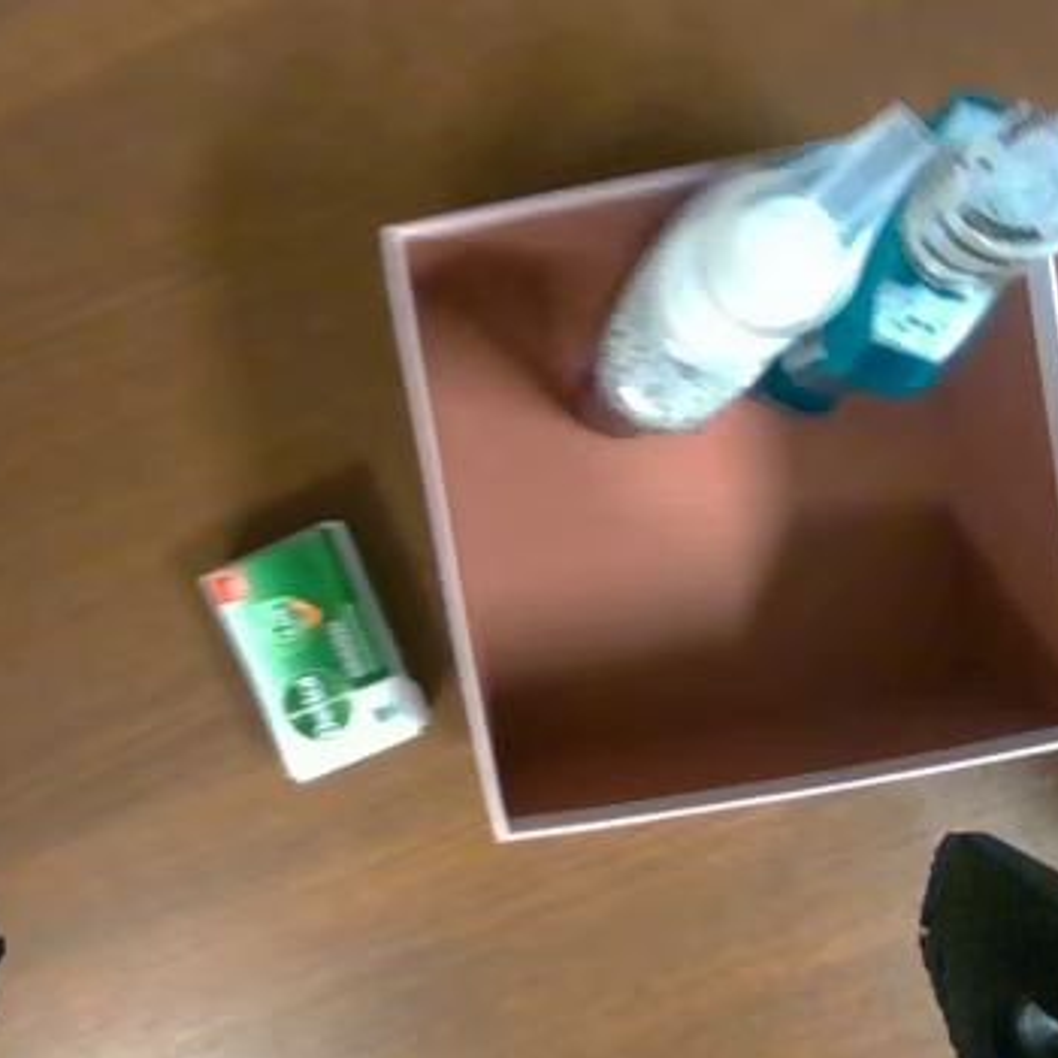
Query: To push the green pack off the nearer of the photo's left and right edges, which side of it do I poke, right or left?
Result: right
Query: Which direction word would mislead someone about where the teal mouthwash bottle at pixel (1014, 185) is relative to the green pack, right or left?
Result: left
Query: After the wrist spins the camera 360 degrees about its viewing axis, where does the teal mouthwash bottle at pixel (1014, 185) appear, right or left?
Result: right
